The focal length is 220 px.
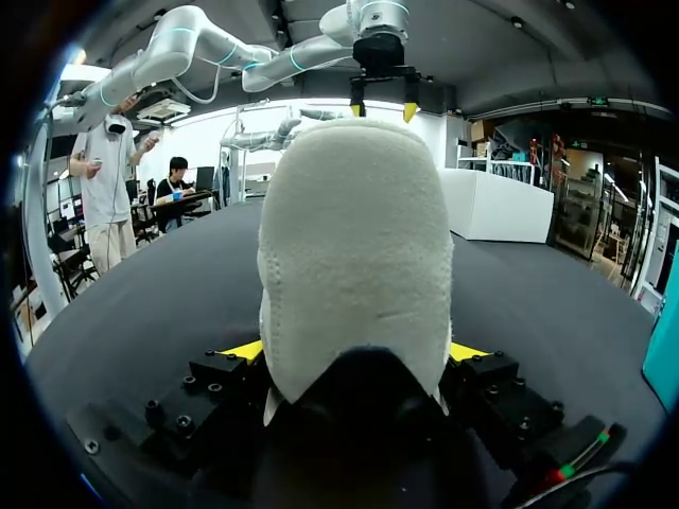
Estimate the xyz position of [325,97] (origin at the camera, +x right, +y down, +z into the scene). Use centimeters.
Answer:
(-62.7, -338.8, 366.5)

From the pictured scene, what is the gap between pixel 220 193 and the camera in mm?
1800

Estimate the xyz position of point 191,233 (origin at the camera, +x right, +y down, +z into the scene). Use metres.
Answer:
(-0.359, -0.060, 0.389)

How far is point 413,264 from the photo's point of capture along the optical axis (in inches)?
2.54

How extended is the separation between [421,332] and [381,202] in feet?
0.140

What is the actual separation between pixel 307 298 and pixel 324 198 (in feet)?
0.098

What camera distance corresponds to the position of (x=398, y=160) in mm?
64

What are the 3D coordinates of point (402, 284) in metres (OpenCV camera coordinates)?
(0.014, 0.007, 0.063)

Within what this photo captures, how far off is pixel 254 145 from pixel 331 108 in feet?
2.339

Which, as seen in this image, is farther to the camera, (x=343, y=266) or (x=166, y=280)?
(x=166, y=280)

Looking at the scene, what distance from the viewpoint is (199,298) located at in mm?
179

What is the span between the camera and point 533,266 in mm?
294

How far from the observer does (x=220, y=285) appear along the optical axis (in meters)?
0.204

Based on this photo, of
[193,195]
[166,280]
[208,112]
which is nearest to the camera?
[166,280]

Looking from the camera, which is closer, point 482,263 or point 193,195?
point 482,263

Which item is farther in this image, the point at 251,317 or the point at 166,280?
the point at 166,280

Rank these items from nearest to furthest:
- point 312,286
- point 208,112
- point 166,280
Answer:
point 312,286 < point 166,280 < point 208,112

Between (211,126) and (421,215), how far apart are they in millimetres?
5582

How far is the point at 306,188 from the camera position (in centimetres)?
6.4

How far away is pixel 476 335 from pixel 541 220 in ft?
1.605

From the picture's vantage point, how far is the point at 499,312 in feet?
0.592

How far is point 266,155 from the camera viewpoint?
395.2cm

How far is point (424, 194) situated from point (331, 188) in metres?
0.029
